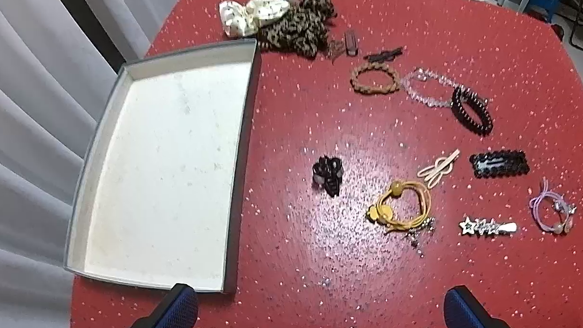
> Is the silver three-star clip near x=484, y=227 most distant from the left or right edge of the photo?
left
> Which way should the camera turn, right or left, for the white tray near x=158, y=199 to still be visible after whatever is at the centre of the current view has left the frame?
left
